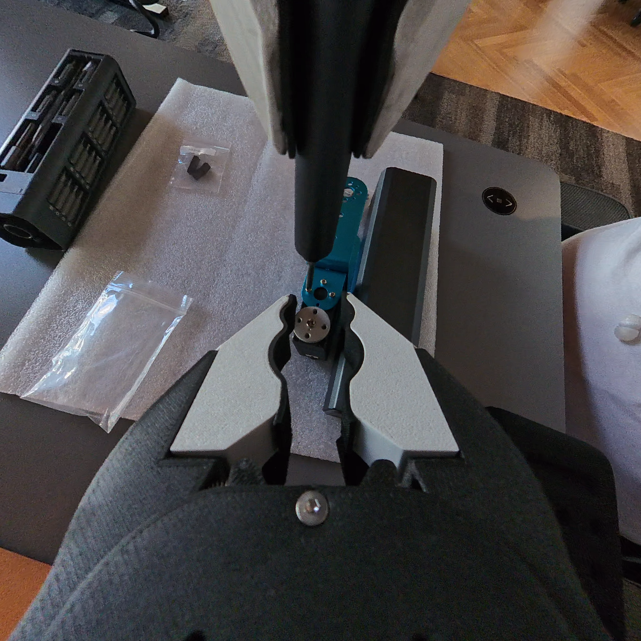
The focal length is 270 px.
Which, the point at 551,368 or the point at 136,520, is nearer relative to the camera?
the point at 136,520

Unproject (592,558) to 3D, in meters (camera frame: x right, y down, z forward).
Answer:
(0.149, 0.131, 0.148)

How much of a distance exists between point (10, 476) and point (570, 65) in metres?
2.98

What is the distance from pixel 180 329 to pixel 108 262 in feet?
0.26

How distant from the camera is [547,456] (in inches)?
6.41

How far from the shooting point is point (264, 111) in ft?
0.21

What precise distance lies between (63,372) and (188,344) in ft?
0.23

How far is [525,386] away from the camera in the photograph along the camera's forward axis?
20.1 cm

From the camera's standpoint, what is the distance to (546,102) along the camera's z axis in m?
1.58

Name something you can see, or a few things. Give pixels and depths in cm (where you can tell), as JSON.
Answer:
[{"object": "long dark case", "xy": [395, 260], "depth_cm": 17.4}, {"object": "foam sheet", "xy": [208, 225], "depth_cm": 21.7}, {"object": "silver round horn", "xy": [309, 324], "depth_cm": 14.3}, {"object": "blue metal bracket", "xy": [328, 284], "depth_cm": 15.4}, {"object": "clear empty bag", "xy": [104, 347]}, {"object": "small black servo", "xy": [312, 343], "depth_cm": 14.8}]

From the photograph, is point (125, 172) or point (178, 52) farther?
point (178, 52)

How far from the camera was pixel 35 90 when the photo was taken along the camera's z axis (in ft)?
0.83

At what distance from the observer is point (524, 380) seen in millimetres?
202

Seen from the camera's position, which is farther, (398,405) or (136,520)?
(398,405)

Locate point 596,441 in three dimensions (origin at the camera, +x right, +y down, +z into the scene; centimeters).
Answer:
(22.6, 9.9, 22.0)

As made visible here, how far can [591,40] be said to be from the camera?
1.91 m

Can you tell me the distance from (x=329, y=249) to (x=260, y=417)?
70 mm

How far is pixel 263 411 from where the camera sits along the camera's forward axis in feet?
0.24
